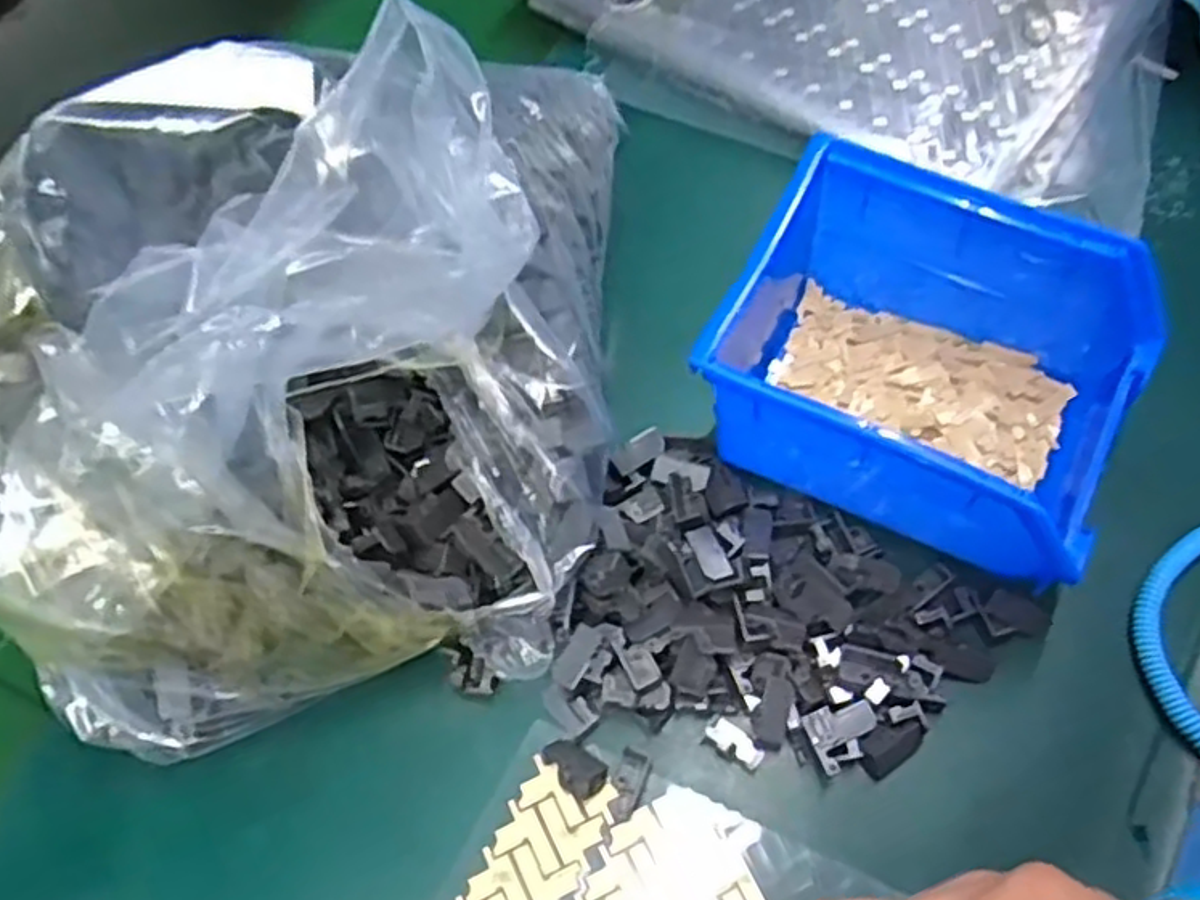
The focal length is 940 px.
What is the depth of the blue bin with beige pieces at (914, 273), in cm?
32.4
